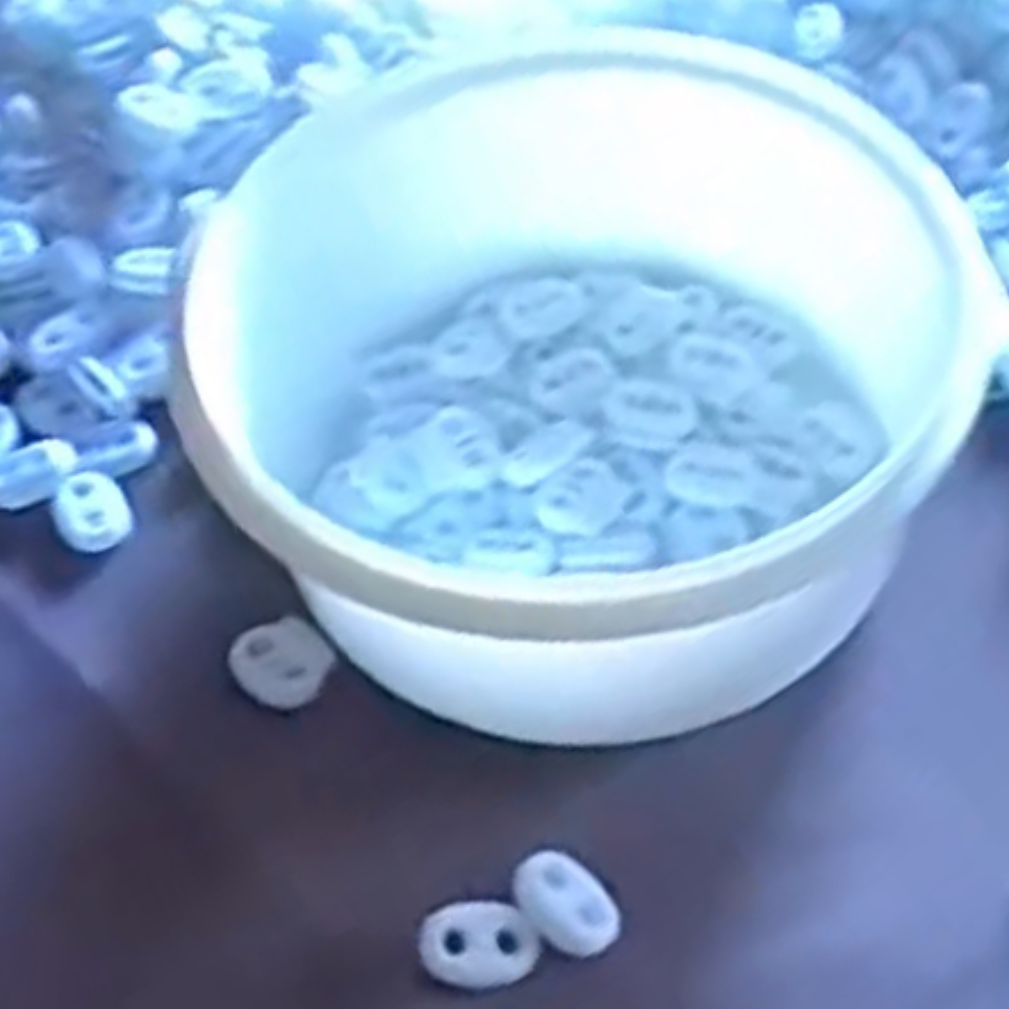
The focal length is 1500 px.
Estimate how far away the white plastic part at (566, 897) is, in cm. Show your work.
Endpoints: (527, 857), (603, 952)
Real size ≈ 2.4 cm
Size in the image = √((603 - 527)² + (952 - 857)²) = 122 px
Depth = focal length · real size / size in the image = 1500 · 2.4 / 122 = 29.5 cm
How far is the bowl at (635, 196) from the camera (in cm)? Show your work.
Endpoints: (172, 343), (1003, 343)
Real size ≈ 18.5 cm
Size in the image = 1003 - 172 = 831 px
Depth = focal length · real size / size in the image = 1500 · 18.5 / 831 = 33.4 cm
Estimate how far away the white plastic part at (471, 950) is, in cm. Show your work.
Endpoints: (417, 945), (541, 945)
Real size ≈ 2.4 cm
Size in the image = 541 - 417 = 124 px
Depth = focal length · real size / size in the image = 1500 · 2.4 / 124 = 29.0 cm
